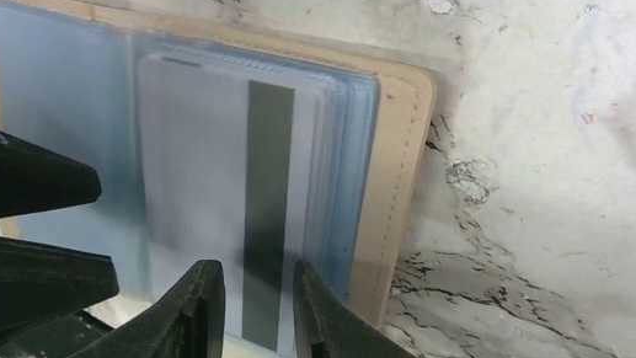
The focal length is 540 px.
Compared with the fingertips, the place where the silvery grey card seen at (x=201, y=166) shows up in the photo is higher.
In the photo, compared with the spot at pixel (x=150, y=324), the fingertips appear higher.
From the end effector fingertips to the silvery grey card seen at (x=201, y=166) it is 3 cm.
